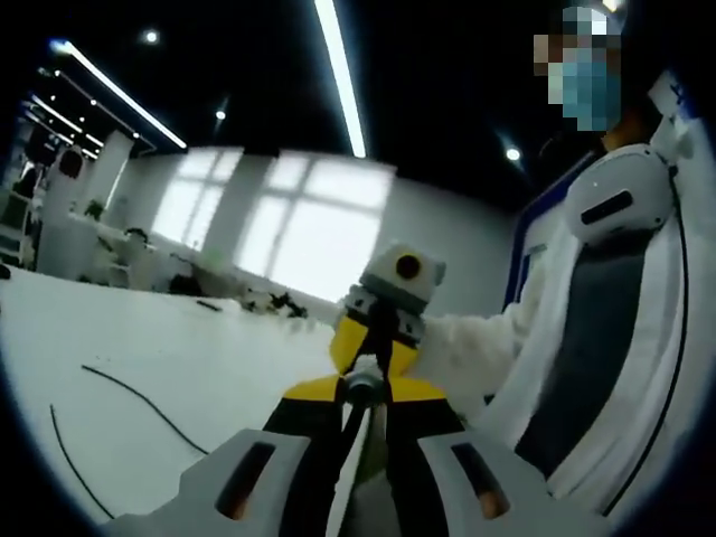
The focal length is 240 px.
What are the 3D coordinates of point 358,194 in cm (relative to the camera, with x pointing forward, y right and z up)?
(274.4, -4.1, 90.7)

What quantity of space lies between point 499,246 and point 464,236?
0.477 meters

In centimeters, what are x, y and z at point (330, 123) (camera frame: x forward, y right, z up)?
(259.9, -39.9, 186.4)

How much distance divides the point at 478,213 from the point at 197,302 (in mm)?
2937

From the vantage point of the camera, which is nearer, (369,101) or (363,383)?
(363,383)

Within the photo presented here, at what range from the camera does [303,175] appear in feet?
9.303

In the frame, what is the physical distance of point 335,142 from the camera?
2.869 metres

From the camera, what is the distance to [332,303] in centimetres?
256.5

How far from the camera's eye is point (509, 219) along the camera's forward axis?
2556mm

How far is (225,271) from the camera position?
2687mm

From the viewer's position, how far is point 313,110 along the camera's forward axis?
2.388m

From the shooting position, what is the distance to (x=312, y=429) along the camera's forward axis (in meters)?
0.063

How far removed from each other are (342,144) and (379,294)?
3.126m

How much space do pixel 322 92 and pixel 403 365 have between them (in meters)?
2.831

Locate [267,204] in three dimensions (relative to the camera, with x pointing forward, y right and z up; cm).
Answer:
(280.9, -120.9, 84.6)

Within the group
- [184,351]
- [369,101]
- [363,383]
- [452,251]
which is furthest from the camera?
[452,251]

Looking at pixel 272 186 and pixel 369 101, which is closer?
pixel 369 101

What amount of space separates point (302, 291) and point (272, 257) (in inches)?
22.11

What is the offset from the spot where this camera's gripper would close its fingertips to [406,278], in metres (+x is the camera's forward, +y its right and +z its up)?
(0.124, 0.042, 0.050)

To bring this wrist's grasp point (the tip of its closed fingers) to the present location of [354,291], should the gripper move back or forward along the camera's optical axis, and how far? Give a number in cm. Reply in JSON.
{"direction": "forward", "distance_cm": 11.9}

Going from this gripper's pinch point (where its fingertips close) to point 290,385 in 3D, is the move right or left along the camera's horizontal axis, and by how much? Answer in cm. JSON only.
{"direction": "left", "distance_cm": 23.6}

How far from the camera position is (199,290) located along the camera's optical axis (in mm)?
1449

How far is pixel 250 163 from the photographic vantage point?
2931 millimetres

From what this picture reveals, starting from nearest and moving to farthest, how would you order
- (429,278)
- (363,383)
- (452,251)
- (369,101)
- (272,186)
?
1. (363,383)
2. (429,278)
3. (369,101)
4. (452,251)
5. (272,186)

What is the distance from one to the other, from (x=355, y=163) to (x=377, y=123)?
0.616 meters

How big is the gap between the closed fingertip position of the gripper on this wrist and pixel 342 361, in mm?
43
